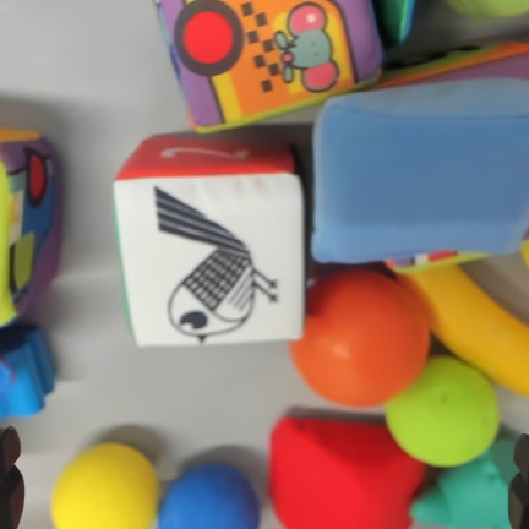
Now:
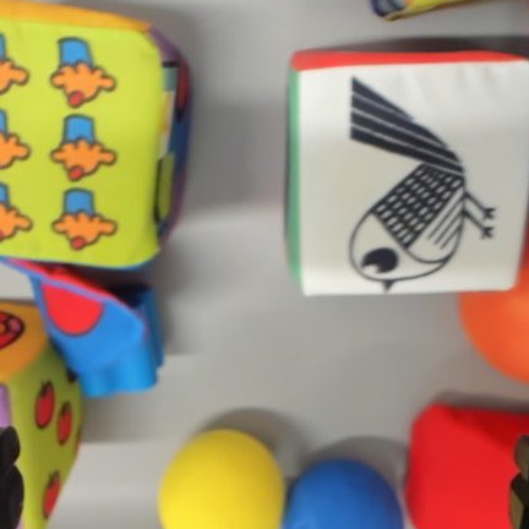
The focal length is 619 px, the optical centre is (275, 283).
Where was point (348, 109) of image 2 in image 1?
[154, 209]
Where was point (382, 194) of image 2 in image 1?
[189, 271]
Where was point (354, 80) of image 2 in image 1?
[156, 188]
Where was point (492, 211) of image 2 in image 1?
[275, 282]
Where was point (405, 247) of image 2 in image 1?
[212, 310]
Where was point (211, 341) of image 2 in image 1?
[95, 369]
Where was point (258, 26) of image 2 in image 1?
[114, 117]
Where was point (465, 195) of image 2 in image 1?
[254, 271]
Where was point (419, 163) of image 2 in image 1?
[215, 248]
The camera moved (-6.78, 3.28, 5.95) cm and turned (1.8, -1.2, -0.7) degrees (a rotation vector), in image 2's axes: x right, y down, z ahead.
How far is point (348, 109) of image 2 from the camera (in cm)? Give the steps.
Match in image 1: (154, 209)
Lens distortion: small
With the camera's turn undone = (154, 209) rotated by (-1.8, 1.2, 0.7) degrees = (169, 228)
Parallax in x = 169 - 348 = -179 px
Pixels from centre = 169 - 275 = -106 px
Depth = (focal length * move right - pixels from centre * move ahead) / parallax = (619 * (-6.78) - (-106) * 5.95) / (-179) = (-4196.82 - (-630.7)) / (-179) = -3566.12 / (-179) = 19.9 cm
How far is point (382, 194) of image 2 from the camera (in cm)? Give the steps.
Match in image 1: (189, 271)
Lens distortion: small
With the camera's turn undone = (189, 271) rotated by (-1.8, 1.2, 0.7) degrees = (202, 289)
Parallax in x = 202 - 382 = -180 px
Pixels from centre = 202 - 275 = -73 px
Depth = (focal length * move right - pixels from centre * move ahead) / parallax = (619 * (-6.78) - (-73) * 5.95) / (-180) = (-4196.82 - (-434.35)) / (-180) = -3762.47 / (-180) = 20.9 cm
